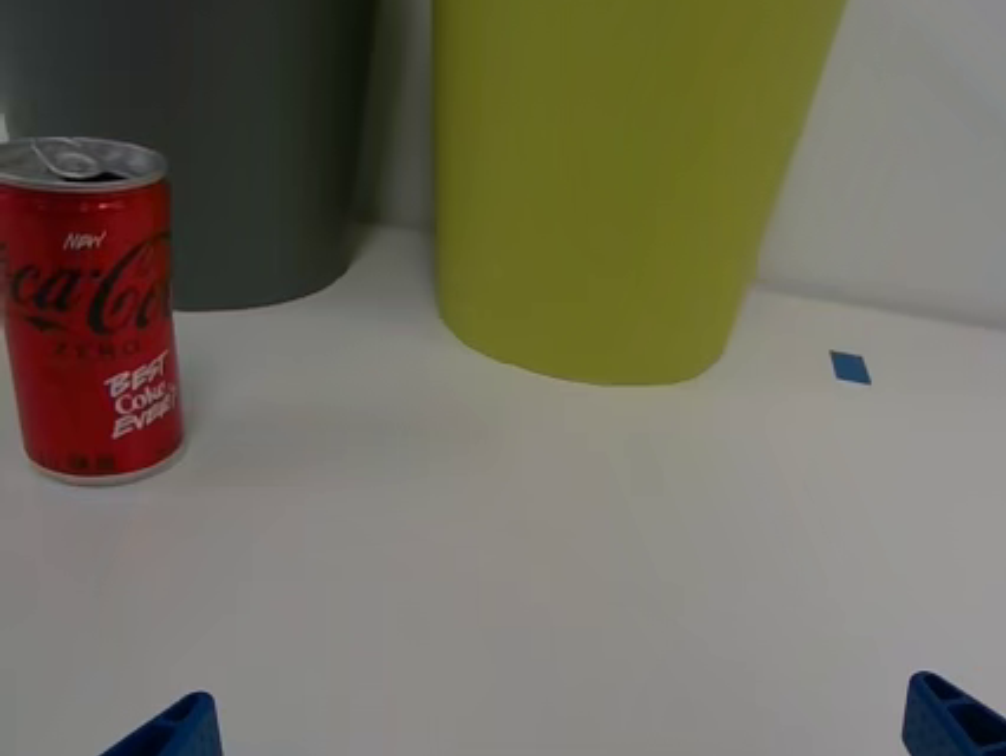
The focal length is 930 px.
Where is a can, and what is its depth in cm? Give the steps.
Position in the image: (93, 305)
Edge pixels: (77, 141), (99, 478)
Apparent span = sqrt((99 - 77)**2 + (478 - 141)**2) = 338 px
Physical span ~ 11.0 cm
Distance from the camera = focal length * physical span / apparent span = 930 * 11.0 / 338 = 30.3 cm
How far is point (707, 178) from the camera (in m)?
0.387
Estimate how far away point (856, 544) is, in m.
0.352
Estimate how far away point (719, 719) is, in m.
0.265
